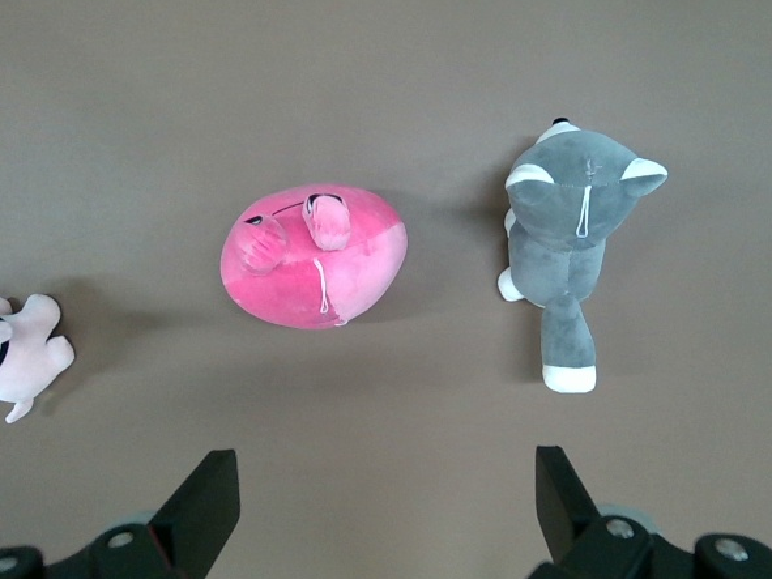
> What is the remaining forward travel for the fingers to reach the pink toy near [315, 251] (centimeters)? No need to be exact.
28 cm
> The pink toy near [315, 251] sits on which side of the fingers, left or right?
Left
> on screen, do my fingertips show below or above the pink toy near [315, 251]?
Below
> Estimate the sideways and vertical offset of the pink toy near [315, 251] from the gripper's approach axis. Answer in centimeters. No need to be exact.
8 cm to the left and 5 cm up
